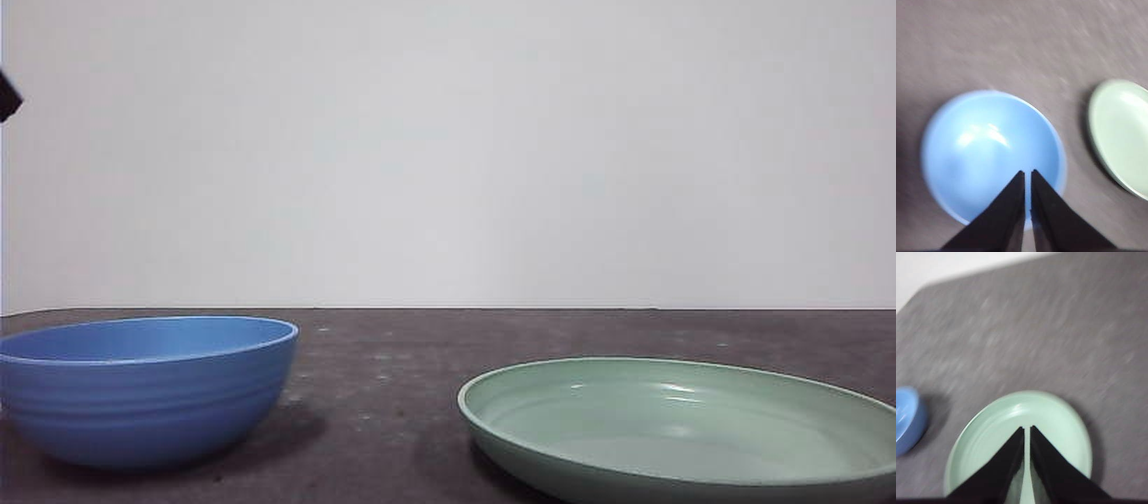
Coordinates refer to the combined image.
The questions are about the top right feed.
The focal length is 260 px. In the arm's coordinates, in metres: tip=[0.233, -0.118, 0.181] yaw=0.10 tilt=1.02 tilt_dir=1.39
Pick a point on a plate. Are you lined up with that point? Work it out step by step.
Plate: pixel (1139, 140)
Going straight down, the gripper lands at: (959, 236)
Error right in the picture ≈ 0.266 m
Error up in the picture ≈ 0.159 m
Picture right, in the arm's axes = (cos(yaw), sin(yaw)) = (cos(0.10), sin(0.10)) = (0.995, 0.100)
Picture up, in the arm's axes = (-sin(yaw), cos(yaw)) = (-0.100, 0.995)
Move = error right × picture right + error up × picture up = 0.266 × (0.995, 0.100) + 0.159 × (-0.100, 0.995) = (0.249, 0.185) m
Target = tip + move = (0.233, -0.118) + (0.249, 0.185) = (0.482, 0.067) m
Length of the move = √(0.249² + 0.185²) = 0.310 m
Lined up (within 0.02 m)? 0.310 ≥ 0.02, so no
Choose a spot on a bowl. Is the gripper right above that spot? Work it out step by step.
Bowl: pixel (991, 152)
Going straight down, the gripper lands at: (959, 236)
Error right in the picture ≈ 0.021 m
Error up in the picture ≈ 0.088 m
Picture right, in the arm's axes = (cos(yaw), sin(yaw)) = (cos(0.10), sin(0.10)) = (0.995, 0.100)
Picture up, in the arm's axes = (-sin(yaw), cos(yaw)) = (-0.100, 0.995)
Move = error right × picture right + error up × picture up = 0.021 × (0.995, 0.100) + 0.088 × (-0.100, 0.995) = (0.012, 0.090) m
Target = tip + move = (0.233, -0.118) + (0.012, 0.090) = (0.245, -0.028) m
Length of the move = √(0.012² + 0.090²) = 0.091 m
Lined up (within 0.02 m)? 0.091 ≥ 0.02, so no
